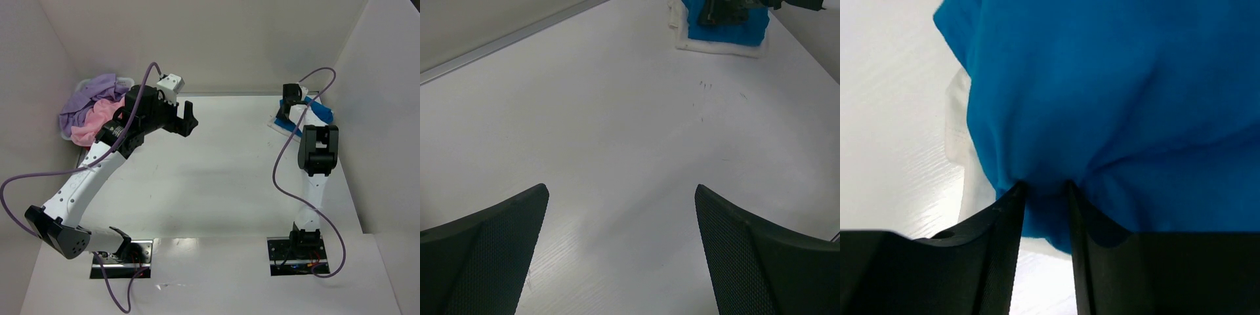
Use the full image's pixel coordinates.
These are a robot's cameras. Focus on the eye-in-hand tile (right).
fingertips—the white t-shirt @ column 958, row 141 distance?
about 8 cm
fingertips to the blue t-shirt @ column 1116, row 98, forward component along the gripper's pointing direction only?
about 2 cm
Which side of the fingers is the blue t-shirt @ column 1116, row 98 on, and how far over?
3 cm right
